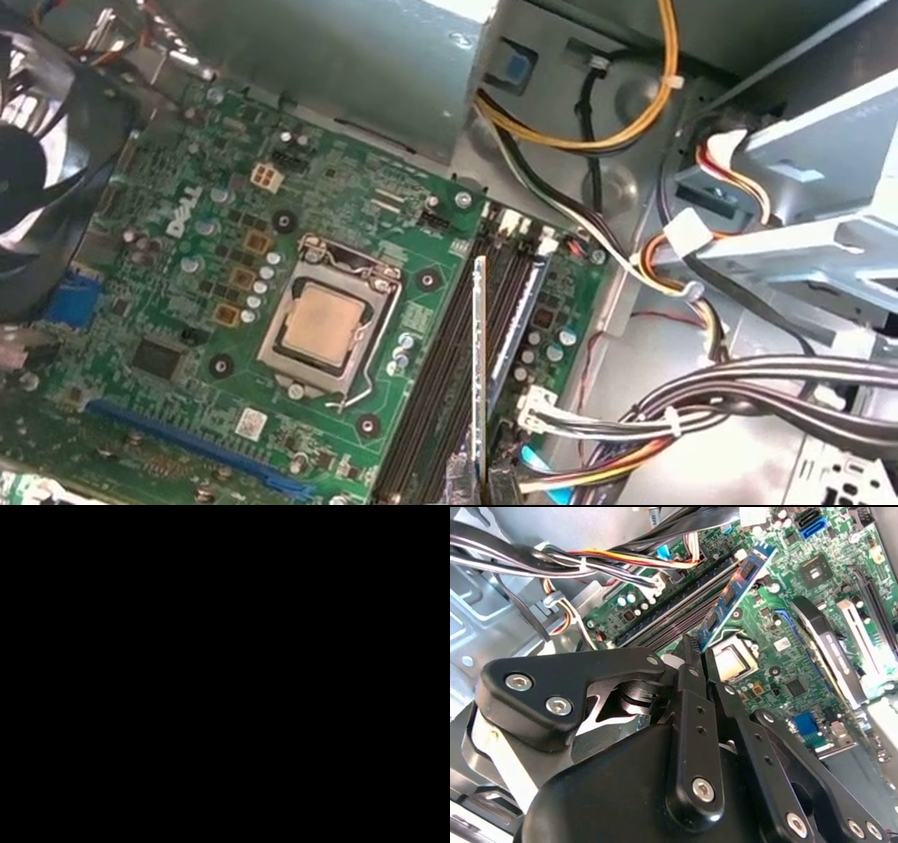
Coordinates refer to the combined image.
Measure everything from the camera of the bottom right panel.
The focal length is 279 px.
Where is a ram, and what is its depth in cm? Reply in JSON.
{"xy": [738, 580], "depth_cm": 15.8}
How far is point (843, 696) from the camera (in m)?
0.206
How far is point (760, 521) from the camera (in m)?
0.146
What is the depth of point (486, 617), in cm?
18.7
